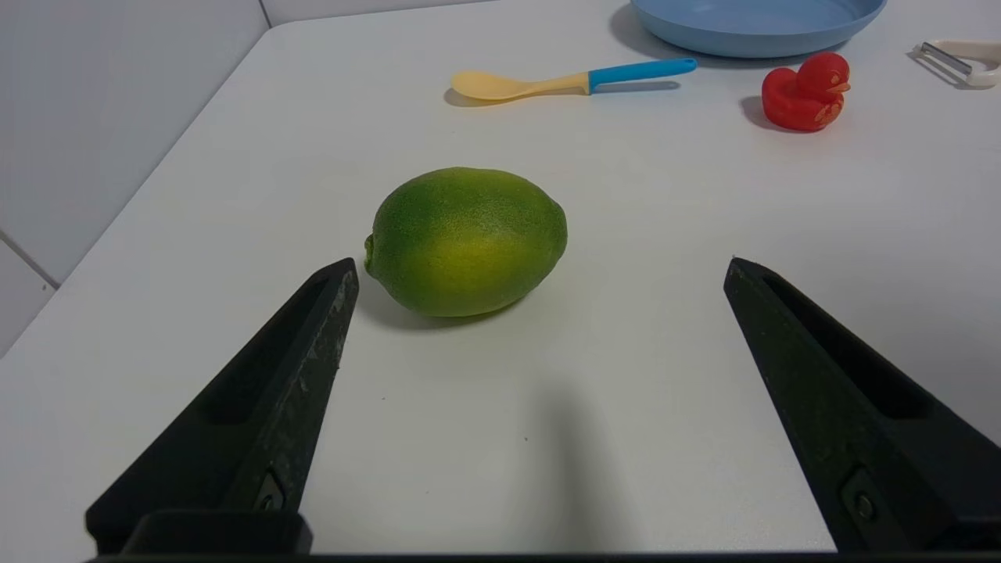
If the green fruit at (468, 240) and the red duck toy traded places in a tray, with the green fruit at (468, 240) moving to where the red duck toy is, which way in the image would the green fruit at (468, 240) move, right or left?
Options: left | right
right
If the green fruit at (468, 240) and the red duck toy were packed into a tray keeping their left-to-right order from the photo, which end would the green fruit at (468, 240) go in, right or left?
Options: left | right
left
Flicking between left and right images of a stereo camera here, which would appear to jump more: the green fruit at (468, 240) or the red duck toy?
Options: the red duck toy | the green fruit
the green fruit
